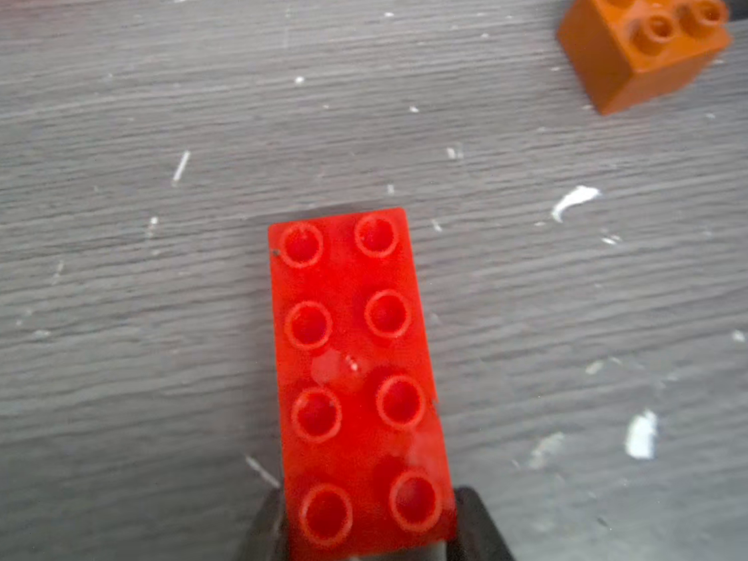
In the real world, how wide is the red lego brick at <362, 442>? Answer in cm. 3.1
